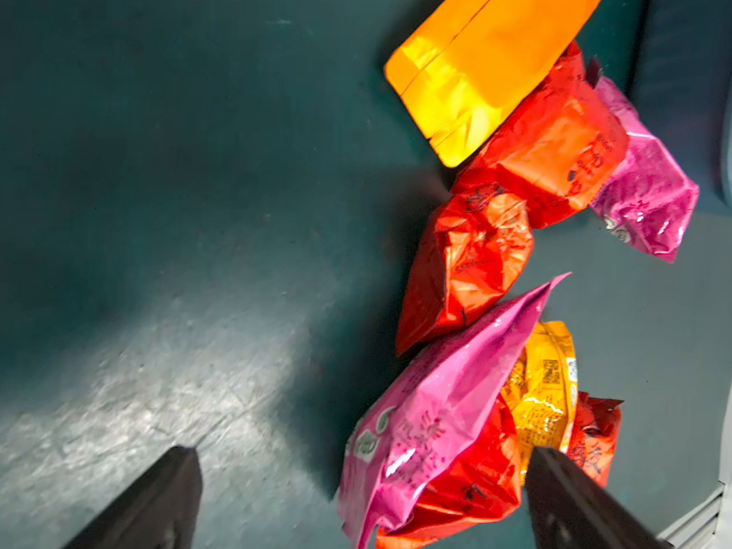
Q: Is the pink packet at x=424, y=422 less than 30 millimetres from the gripper's fingertips? Yes or no?
A: No.
